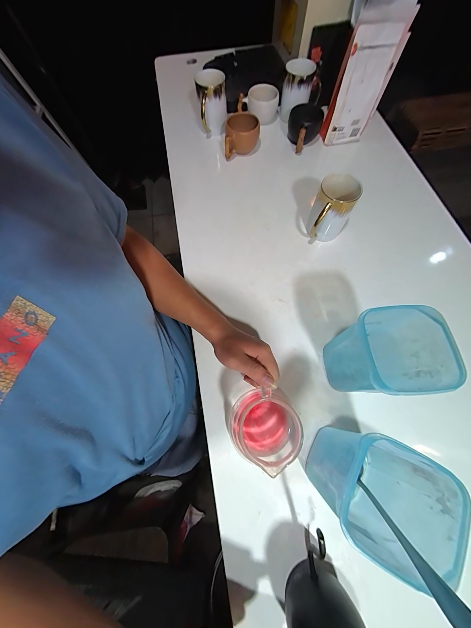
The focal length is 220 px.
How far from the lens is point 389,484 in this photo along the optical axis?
285 mm

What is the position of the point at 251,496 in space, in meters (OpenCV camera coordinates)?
(0.023, 0.264, 0.325)

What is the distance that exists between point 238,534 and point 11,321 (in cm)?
37.3

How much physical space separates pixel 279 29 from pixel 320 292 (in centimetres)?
74.4

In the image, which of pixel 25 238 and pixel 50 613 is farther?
pixel 50 613

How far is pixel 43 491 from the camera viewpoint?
177mm

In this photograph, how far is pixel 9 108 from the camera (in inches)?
6.21

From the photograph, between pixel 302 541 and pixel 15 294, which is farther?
pixel 302 541

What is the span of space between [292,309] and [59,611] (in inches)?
18.28

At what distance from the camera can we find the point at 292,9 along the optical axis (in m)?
0.536

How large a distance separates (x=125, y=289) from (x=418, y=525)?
0.381 meters

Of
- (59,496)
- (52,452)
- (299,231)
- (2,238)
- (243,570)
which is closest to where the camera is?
(2,238)

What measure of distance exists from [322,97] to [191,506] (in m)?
1.607

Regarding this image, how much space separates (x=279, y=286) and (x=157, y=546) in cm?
86.5

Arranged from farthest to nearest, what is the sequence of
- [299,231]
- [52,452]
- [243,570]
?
[299,231]
[243,570]
[52,452]

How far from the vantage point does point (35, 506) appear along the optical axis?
175mm

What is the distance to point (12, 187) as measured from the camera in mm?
142

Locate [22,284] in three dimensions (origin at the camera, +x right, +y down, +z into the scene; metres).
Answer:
(-0.133, -0.018, 0.140)

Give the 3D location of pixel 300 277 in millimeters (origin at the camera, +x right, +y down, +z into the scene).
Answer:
(131, -74, 456)

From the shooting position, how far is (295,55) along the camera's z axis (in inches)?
21.69

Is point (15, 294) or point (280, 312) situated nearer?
point (15, 294)

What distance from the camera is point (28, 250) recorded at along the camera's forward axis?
0.469 feet

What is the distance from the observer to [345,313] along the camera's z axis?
41.9 centimetres
